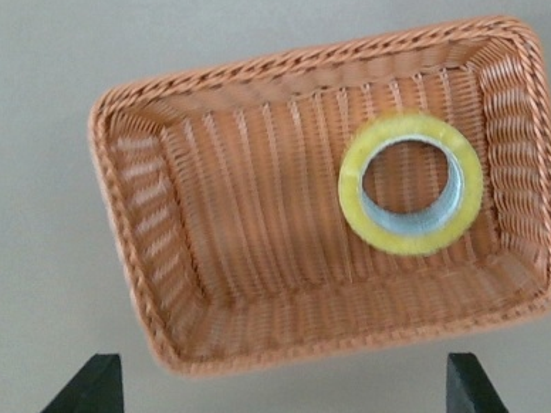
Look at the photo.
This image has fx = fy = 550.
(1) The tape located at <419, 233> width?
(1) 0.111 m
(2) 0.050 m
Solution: (1)
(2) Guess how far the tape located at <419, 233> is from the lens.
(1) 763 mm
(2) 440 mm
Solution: (2)
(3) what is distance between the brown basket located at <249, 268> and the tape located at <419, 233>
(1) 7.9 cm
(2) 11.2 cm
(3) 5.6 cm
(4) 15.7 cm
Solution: (4)
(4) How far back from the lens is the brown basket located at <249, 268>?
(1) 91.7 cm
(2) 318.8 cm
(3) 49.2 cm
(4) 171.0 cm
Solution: (3)
